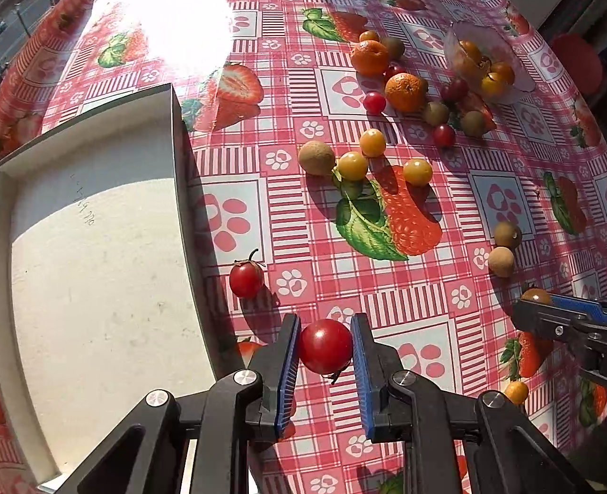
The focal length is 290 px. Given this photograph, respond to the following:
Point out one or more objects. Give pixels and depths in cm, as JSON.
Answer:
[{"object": "glossy red tomato", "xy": [325, 345], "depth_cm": 10.1}, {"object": "white tray", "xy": [86, 226], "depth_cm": 18.2}]

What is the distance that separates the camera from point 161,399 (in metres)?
0.063

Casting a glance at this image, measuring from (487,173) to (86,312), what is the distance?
1.194 feet

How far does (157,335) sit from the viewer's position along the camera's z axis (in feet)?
0.562

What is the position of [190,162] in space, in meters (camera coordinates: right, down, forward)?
(-0.088, -0.065, 0.208)

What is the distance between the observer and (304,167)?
20.2 cm

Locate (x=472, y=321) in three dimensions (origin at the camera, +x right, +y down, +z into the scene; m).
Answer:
(0.132, 0.059, 0.197)

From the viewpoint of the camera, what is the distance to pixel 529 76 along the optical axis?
23.7 cm

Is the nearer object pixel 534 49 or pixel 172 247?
pixel 172 247

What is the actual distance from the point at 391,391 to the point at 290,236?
0.467 feet

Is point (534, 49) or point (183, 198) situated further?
point (534, 49)

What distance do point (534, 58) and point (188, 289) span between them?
585 millimetres

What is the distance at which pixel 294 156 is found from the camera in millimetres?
218

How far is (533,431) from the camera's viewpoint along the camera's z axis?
1.66 inches

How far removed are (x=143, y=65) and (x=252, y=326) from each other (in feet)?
0.944

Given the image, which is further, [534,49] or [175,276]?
[534,49]

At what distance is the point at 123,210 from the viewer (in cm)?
18.9

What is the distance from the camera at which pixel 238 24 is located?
0.258 m
